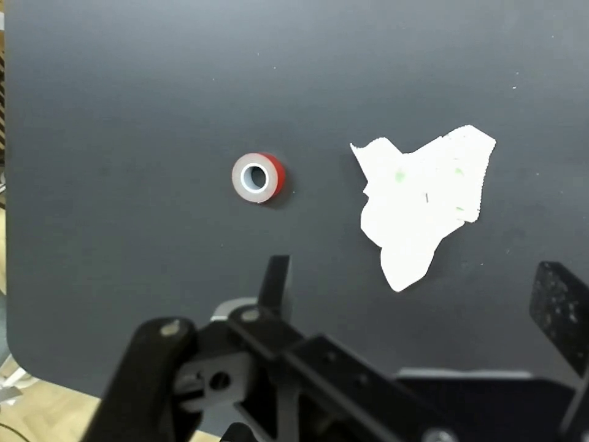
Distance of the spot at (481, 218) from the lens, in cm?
44.4 centimetres
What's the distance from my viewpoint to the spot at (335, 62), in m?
0.457 metres
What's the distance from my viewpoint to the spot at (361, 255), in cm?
48.9 centimetres
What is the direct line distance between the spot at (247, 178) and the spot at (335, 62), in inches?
5.9 inches
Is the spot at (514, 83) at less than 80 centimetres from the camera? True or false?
true
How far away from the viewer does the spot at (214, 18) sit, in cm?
48.7 centimetres
